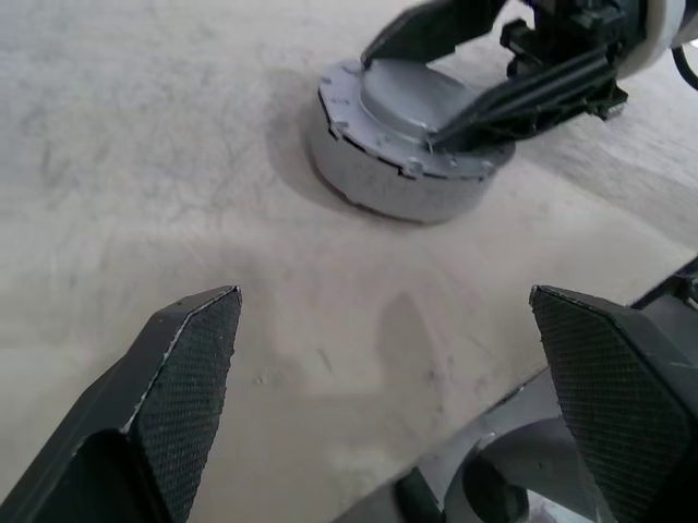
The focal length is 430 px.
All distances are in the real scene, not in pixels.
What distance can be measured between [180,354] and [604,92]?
188mm

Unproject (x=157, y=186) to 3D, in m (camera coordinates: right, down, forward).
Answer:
(-0.075, -0.032, 0.173)

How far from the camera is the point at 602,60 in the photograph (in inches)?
6.44

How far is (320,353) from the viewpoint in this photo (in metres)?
0.146

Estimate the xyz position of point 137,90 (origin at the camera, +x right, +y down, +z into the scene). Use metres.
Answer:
(-0.099, -0.084, 0.206)

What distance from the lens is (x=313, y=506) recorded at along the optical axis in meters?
0.117

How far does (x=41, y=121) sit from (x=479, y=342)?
199mm

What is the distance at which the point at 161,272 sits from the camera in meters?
0.150

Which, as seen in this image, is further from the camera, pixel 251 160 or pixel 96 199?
pixel 251 160

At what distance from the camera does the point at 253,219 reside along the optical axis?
0.574ft

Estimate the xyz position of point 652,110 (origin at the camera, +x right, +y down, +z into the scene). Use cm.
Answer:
(24.6, -12.3, 33.8)

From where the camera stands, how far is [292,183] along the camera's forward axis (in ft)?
0.635

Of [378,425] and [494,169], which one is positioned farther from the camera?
[494,169]

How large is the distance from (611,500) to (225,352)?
0.077 metres

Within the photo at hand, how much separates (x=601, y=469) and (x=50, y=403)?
13.2 centimetres

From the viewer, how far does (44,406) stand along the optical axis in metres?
0.116

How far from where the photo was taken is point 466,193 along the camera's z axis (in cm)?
18.1

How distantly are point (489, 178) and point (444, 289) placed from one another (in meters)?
0.050

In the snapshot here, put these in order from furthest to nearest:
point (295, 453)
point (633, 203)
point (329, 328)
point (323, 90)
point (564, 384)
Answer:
point (633, 203)
point (323, 90)
point (329, 328)
point (295, 453)
point (564, 384)

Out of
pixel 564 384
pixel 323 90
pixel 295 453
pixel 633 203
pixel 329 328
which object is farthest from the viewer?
pixel 633 203

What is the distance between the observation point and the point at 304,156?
0.679ft

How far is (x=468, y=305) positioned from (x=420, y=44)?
0.424ft

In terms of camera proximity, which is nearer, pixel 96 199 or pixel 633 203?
pixel 96 199
